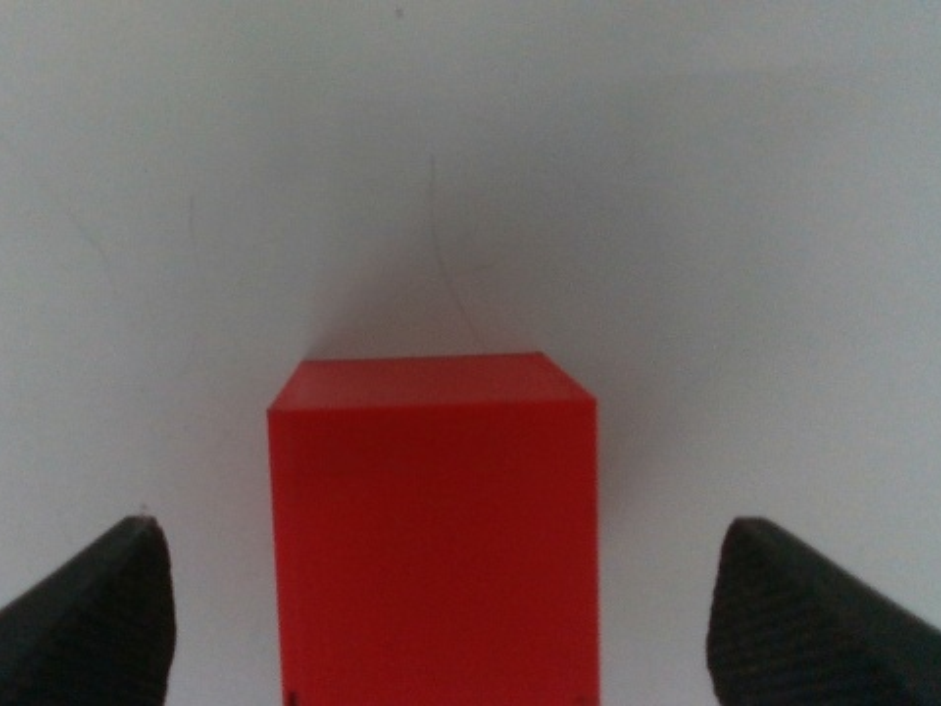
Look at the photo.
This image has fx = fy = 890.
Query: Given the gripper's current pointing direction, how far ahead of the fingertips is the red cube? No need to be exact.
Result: 2 cm
